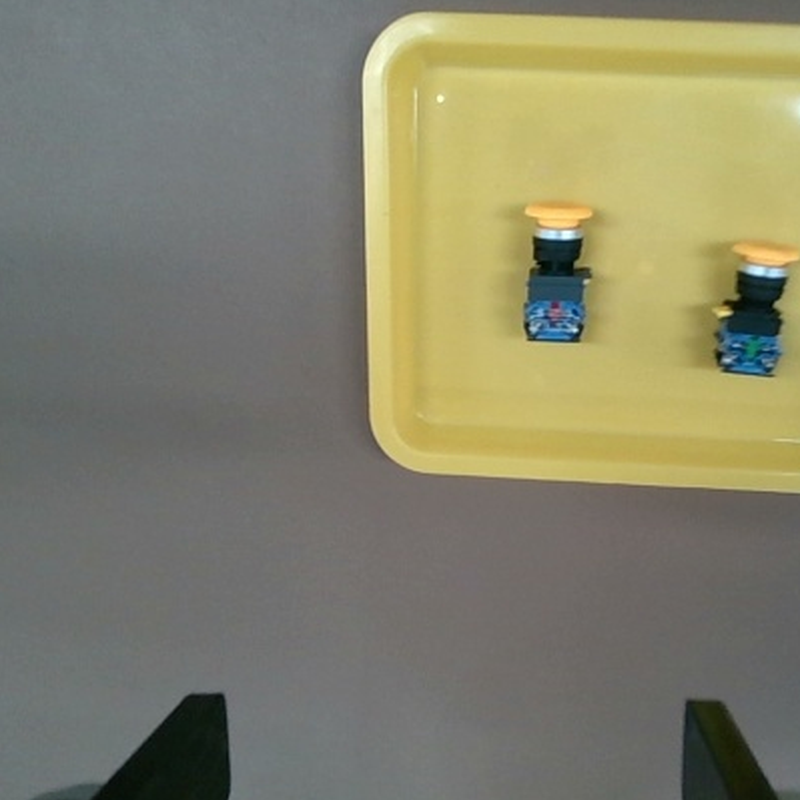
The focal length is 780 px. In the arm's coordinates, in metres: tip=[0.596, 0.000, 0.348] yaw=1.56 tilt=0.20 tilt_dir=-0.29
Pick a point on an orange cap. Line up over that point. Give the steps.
Orange cap: pixel (552, 215)
Spot straight below the gripper: (522, 359)
Offset right in the picture ≈ 0.019 m
Offset up in the picture ≈ 0.090 m
Picture right, in the arm's axes = (cos(yaw), sin(yaw)) = (cos(1.56), sin(1.56)) = (0.011, 1.000)
Picture up, in the arm's axes = (-sin(yaw), cos(yaw)) = (-1.000, 0.011)
Move = offset right * picture right + offset up * picture up = 0.019 * (0.011, 1.000) + 0.090 * (-1.000, 0.011) = (-0.090, 0.020) m
Target = tip + move = (0.596, 0.000) + (-0.090, 0.020) = (0.506, 0.020) m
Distance to move = sqrt((-0.090)^2 + 0.020^2) = 0.092 m
Lined up to begin with (within 0.02 m)? 0.092 >= 0.02, so no
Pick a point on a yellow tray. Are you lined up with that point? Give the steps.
Yellow tray: pixel (702, 135)
Spot straight below the gripper: (522, 359)
Offset right in the picture ≈ 0.106 m
Offset up in the picture ≈ 0.133 m
Picture right, in the arm's axes = (cos(yaw), sin(yaw)) = (cos(1.56), sin(1.56)) = (0.011, 1.000)
Picture up, in the arm's axes = (-sin(yaw), cos(yaw)) = (-1.000, 0.011)
Move = offset right * picture right + offset up * picture up = 0.106 * (0.011, 1.000) + 0.133 * (-1.000, 0.011) = (-0.132, 0.107) m
Target = tip + move = (0.596, 0.000) + (-0.132, 0.107) = (0.464, 0.107) m
Distance to move = sqrt((-0.132)^2 + 0.107^2) = 0.170 m
Lined up (within 0.02 m)? 0.170 >= 0.02, so no
